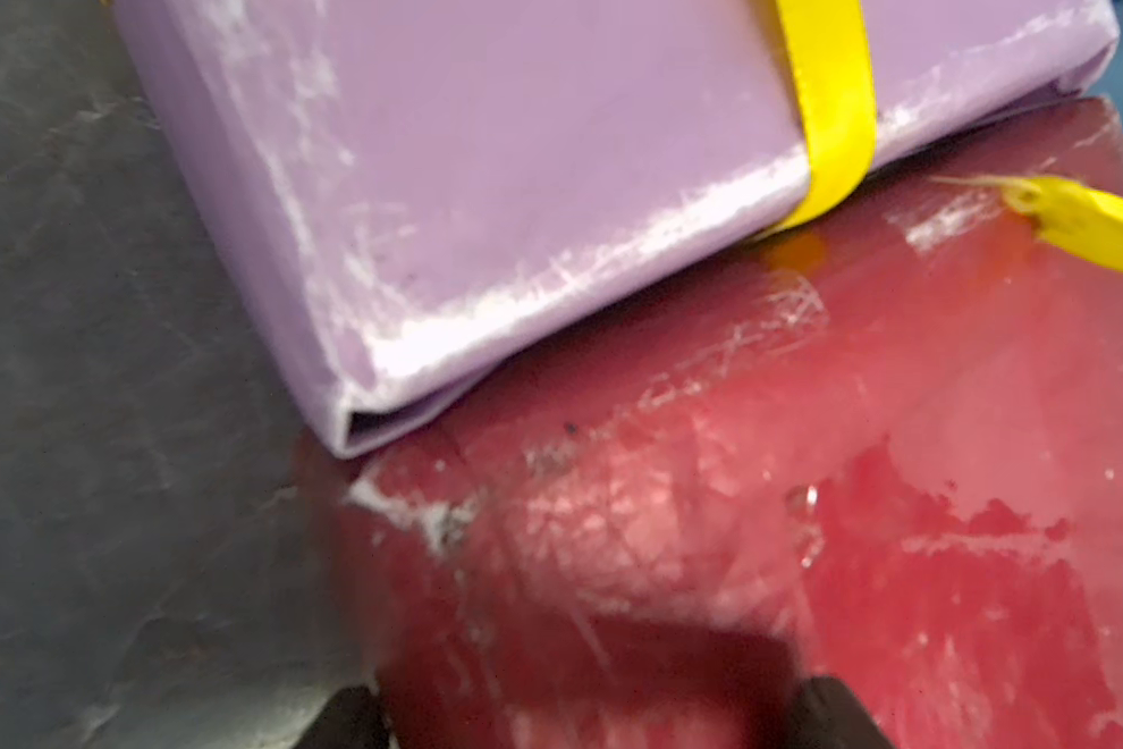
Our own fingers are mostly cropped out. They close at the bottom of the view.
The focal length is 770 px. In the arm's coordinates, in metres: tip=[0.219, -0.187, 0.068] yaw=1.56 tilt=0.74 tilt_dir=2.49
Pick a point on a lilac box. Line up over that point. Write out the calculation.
Lilac box: at (532, 14)
Where the gripper would land: (568, 728)
Error right in the picture ≈ -0.014 m
Error up in the picture ≈ 0.078 m
Picture right, in the arm's axes = (cos(yaw), sin(yaw)) = (cos(1.56), sin(1.56)) = (0.011, 1.000)
Picture up, in the arm's axes = (-sin(yaw), cos(yaw)) = (-1.000, 0.011)
Move = error right · picture right + error up · picture up = -0.014 · (0.011, 1.000) + 0.078 · (-1.000, 0.011) = (-0.078, -0.013) m
New position = tip + move = (0.219, -0.187) + (-0.078, -0.013) = (0.141, -0.200) m
Length of the move = √((-0.078)² + (-0.013)²) = 0.079 m
Lined up already (within 0.02 m)? 0.079 ≥ 0.02, so no
